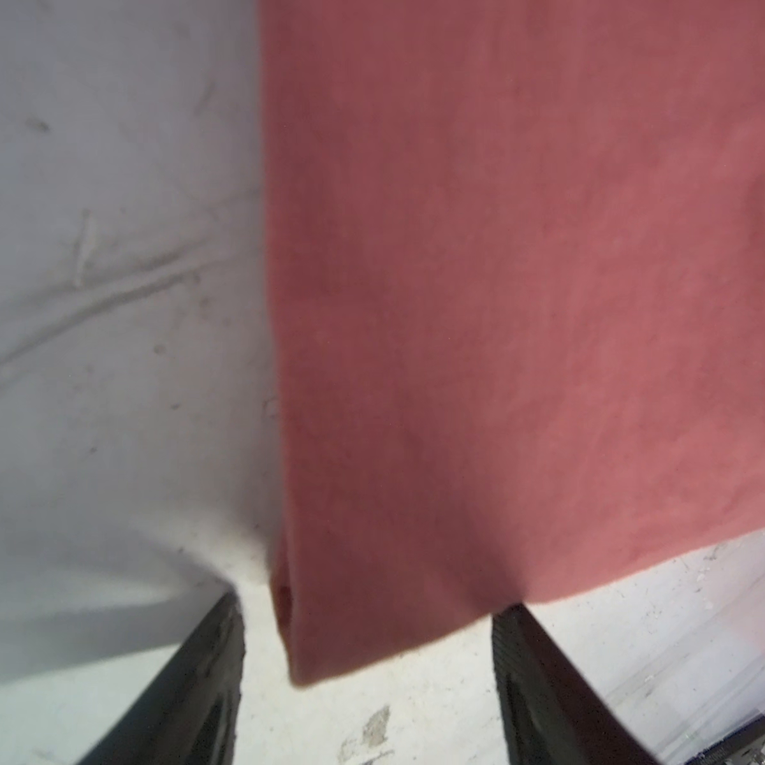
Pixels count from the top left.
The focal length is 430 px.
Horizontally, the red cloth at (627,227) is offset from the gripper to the right.
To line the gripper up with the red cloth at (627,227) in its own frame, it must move 77 mm up.
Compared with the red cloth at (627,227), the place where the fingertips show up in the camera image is lower.
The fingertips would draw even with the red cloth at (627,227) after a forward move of 8 mm.
